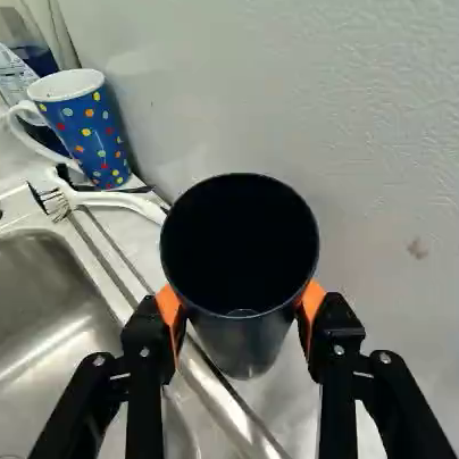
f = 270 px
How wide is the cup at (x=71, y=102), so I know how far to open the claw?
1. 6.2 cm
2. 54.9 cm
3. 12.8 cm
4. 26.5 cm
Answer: 3
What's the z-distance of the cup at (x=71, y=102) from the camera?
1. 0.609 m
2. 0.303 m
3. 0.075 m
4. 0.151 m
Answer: 2
